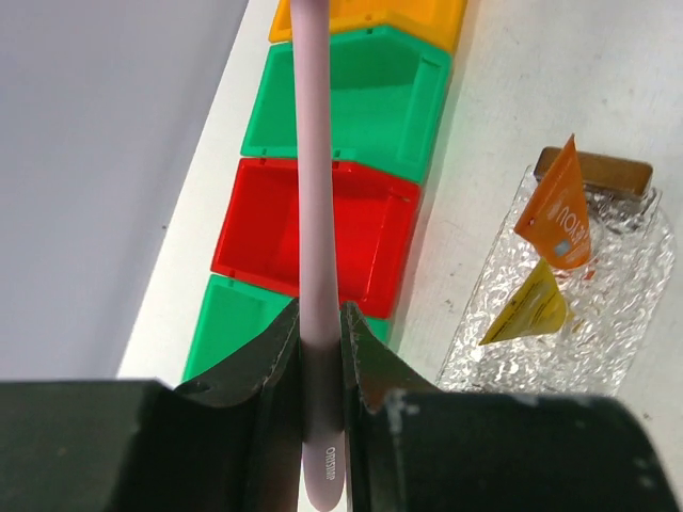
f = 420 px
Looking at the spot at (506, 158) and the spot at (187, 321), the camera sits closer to the spot at (506, 158).
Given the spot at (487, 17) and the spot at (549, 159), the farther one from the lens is the spot at (487, 17).
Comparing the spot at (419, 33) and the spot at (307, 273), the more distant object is the spot at (419, 33).
